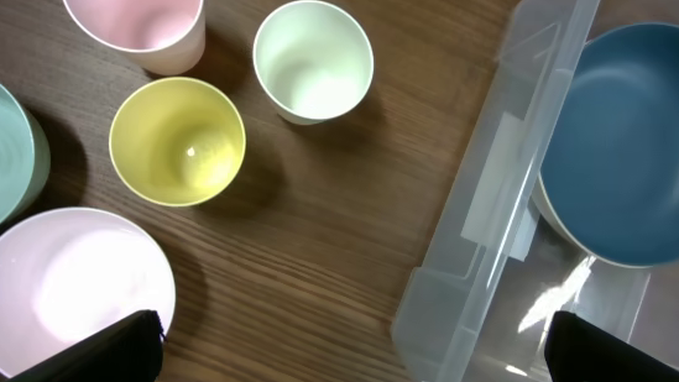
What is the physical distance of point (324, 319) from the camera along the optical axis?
33.8cm

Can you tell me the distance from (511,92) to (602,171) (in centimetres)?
13.3

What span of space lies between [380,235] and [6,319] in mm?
269

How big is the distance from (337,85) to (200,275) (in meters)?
0.188

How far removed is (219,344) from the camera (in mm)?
324

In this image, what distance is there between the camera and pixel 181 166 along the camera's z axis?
319mm

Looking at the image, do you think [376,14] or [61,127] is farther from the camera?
[376,14]

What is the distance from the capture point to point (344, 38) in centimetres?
28.1

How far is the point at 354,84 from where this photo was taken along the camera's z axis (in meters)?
0.290

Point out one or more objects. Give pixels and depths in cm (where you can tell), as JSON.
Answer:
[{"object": "yellow cup", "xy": [177, 141], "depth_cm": 31.6}, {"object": "container", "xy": [480, 230]}, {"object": "pink bowl", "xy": [66, 289], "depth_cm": 30.3}, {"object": "pink cup", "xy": [135, 14], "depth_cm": 31.1}, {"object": "white cup", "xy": [313, 59], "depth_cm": 32.9}]

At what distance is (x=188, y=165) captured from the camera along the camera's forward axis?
321mm

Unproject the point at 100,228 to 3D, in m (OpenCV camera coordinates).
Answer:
(-0.173, 0.027, 0.297)

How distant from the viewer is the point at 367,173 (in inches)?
13.64

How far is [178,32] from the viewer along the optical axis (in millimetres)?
321

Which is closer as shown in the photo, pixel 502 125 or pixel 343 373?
pixel 502 125

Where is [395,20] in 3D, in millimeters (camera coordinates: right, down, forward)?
(50, -152, 353)

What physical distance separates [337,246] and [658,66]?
322 mm

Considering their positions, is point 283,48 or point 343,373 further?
point 343,373
